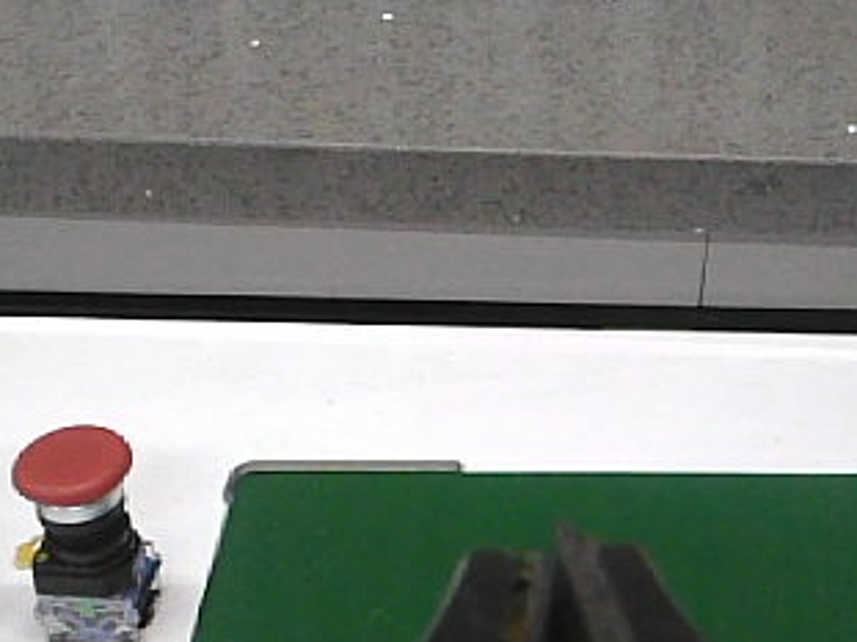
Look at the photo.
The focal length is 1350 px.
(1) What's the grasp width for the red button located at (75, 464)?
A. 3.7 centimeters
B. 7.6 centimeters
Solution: A. 3.7 centimeters
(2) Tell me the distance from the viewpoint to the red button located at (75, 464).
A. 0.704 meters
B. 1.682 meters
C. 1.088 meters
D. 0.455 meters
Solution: D. 0.455 meters
